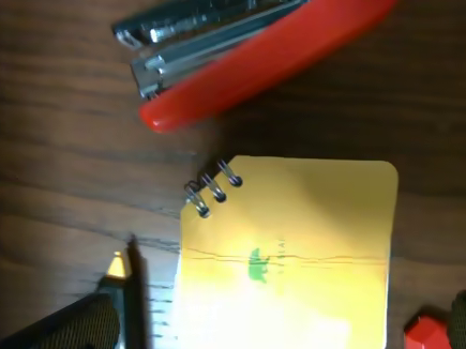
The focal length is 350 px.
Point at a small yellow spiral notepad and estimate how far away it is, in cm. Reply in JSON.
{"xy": [289, 257], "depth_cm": 14.3}
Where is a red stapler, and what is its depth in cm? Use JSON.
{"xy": [252, 48], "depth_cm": 11.9}
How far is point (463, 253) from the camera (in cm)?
15.2
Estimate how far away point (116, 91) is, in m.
0.14
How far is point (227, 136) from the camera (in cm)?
14.4
